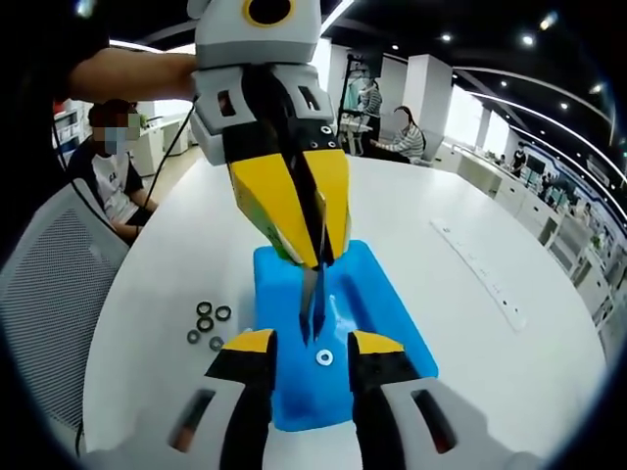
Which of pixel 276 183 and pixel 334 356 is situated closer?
pixel 276 183

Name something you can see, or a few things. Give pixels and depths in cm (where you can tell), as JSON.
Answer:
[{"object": "container", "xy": [387, 308], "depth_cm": 17.8}, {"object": "tweezers", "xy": [311, 298]}]

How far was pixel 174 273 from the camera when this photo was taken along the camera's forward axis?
22.3cm

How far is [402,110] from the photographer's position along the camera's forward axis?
173.8cm

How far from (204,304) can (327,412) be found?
6.55 inches

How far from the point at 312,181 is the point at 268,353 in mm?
78

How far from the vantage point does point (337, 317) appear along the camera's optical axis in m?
0.204

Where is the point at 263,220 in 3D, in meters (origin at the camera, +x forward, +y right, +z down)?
(0.077, -0.020, -0.007)

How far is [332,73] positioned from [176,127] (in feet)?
10.457

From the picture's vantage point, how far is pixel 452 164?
7.866 ft

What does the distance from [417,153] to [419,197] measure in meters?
1.798

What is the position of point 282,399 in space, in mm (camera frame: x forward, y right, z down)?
(133, -26, 131)

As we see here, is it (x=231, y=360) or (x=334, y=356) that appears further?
(x=334, y=356)

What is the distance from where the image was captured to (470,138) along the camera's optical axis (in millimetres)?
3598

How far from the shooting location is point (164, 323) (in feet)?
0.547

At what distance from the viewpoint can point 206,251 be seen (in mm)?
265

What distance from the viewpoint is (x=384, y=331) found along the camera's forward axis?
0.587 feet

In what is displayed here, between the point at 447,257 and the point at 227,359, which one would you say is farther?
the point at 447,257
